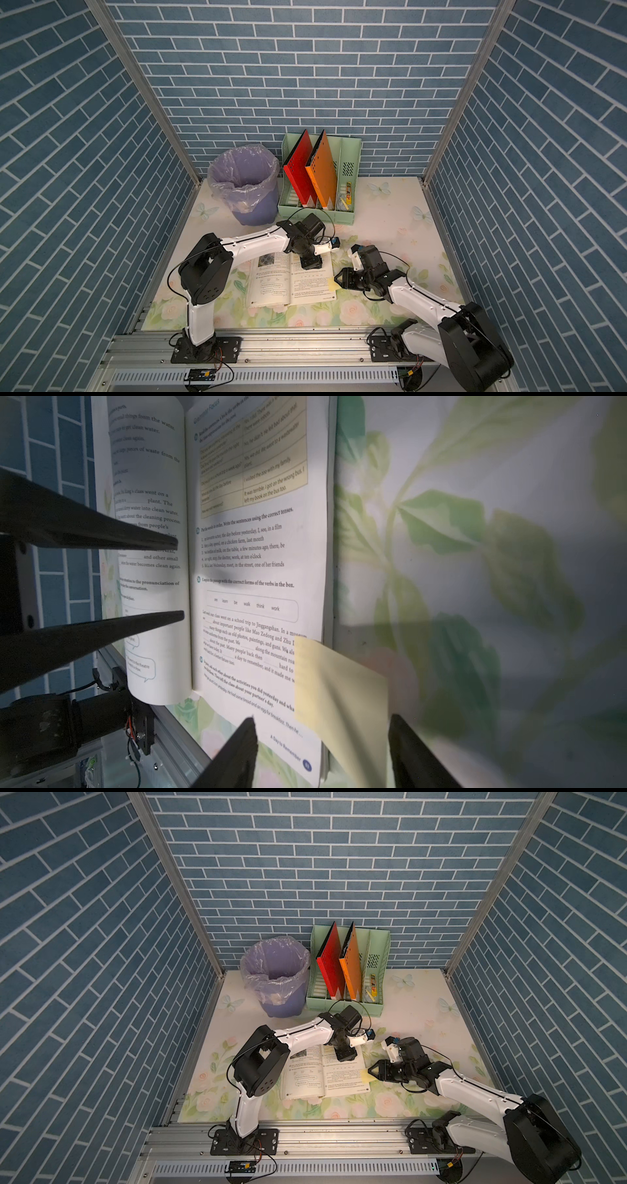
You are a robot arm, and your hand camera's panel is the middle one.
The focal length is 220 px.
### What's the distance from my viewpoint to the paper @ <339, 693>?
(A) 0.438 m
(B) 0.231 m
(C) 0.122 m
(C) 0.122 m

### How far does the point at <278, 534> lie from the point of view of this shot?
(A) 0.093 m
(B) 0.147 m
(B) 0.147 m

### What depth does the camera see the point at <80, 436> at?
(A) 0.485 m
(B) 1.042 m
(A) 0.485 m

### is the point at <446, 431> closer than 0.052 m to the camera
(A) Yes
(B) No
(B) No

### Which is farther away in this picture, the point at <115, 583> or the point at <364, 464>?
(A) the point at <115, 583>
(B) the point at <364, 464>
(A) the point at <115, 583>

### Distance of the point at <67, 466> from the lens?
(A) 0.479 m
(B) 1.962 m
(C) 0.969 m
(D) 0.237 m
(A) 0.479 m

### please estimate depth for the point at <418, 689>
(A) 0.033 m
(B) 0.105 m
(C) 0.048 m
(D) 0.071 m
(B) 0.105 m

